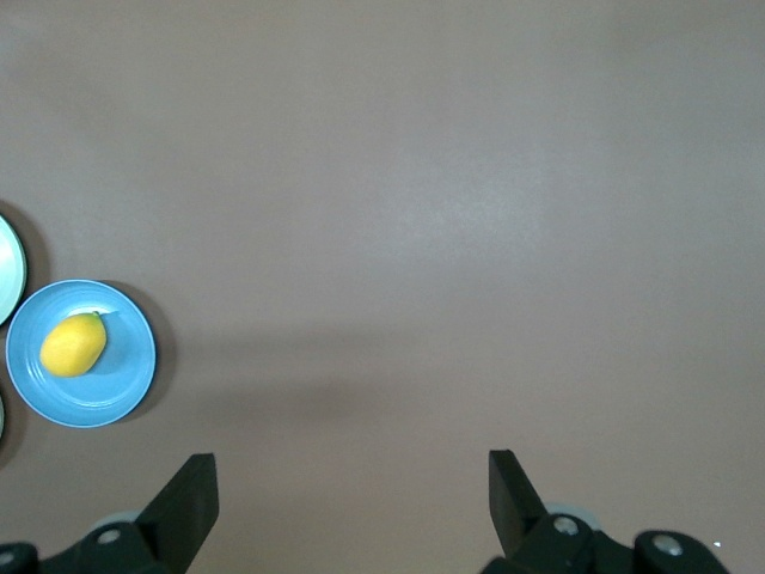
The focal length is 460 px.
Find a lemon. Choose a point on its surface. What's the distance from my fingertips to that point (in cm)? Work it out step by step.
Where the fingertips would meet: pixel (354, 457), depth ≈ 16.4 cm
Lemon: pixel (72, 344), depth ≈ 56.2 cm
Forward = object depth − fingertip depth = 56.2 − 16.4 = 39.8 cm
Right of the fingertips ≈ -37.3 cm
Down from the fingertips ≈ 0.9 cm
Straight-line distance = √(forward² + right² + down²) = √(39.8² + (-37.3)² + 0.9²) = 54.6 cm
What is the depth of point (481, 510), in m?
0.635
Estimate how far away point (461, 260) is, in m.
0.613
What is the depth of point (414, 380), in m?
0.625
